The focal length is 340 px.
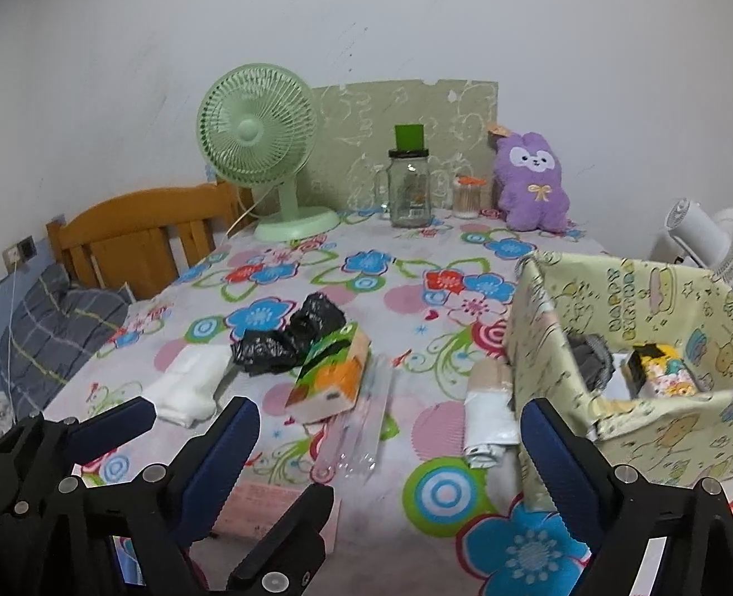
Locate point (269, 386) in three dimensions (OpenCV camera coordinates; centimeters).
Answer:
(-8.3, 7.5, 27.9)

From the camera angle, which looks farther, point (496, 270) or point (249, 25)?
point (249, 25)

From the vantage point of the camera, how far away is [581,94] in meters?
0.53

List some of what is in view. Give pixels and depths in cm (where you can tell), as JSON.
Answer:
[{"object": "purple plush", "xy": [532, 186], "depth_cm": 53.7}, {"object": "yellow patterned box", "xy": [672, 427], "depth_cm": 9.7}, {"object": "green-and-orange tissue pack", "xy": [331, 376], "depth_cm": 22.0}, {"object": "white-and-beige roll", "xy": [488, 421], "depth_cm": 20.0}, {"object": "crumpled black plastic bag", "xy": [287, 343], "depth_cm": 29.3}, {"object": "white fan", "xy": [717, 242]}]

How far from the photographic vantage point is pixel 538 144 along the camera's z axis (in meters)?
0.57

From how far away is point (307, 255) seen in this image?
534 millimetres

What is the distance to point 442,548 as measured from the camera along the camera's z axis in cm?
14.7

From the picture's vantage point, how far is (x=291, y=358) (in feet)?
0.95

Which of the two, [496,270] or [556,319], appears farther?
[496,270]

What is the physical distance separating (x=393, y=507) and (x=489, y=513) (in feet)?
0.19

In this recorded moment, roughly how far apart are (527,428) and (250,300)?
1.246 feet

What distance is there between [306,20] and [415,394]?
74.8cm

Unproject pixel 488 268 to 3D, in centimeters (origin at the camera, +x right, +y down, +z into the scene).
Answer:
(16.2, -3.9, 43.6)

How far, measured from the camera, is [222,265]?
0.54 m

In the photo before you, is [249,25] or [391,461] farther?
[249,25]

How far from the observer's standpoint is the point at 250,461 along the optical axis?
8.33 inches

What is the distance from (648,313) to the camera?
215 millimetres

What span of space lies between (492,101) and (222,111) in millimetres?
512
